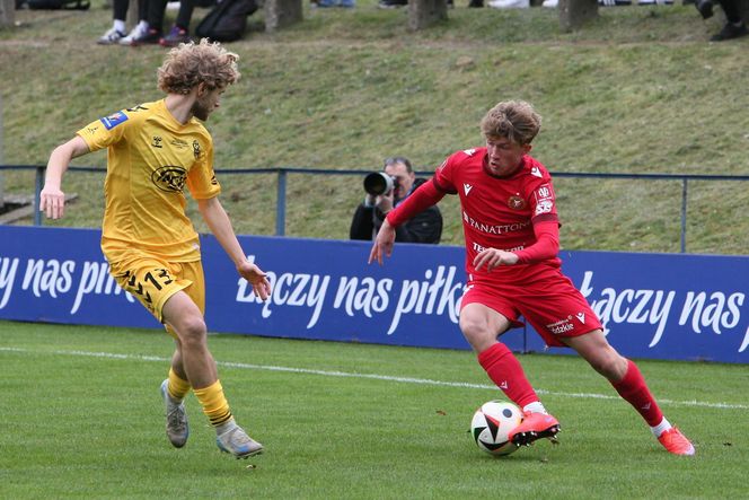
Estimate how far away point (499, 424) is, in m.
15.98
